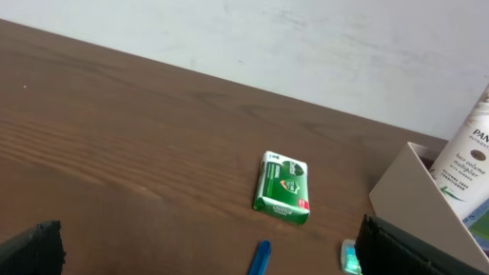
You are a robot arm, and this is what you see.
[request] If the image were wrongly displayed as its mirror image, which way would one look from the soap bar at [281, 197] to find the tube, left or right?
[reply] Left
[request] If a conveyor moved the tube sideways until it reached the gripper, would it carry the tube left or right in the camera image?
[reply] Left
